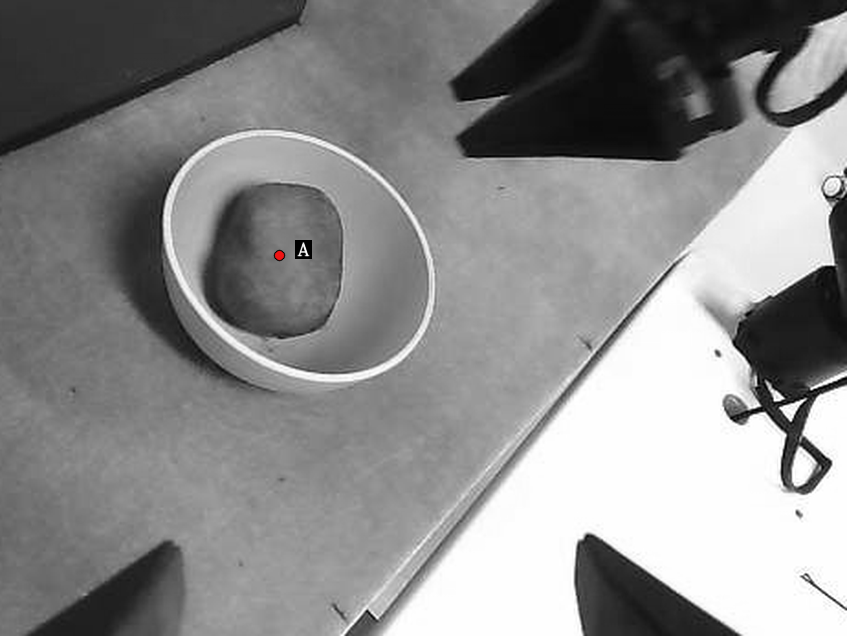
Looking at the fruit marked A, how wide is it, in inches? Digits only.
2.2
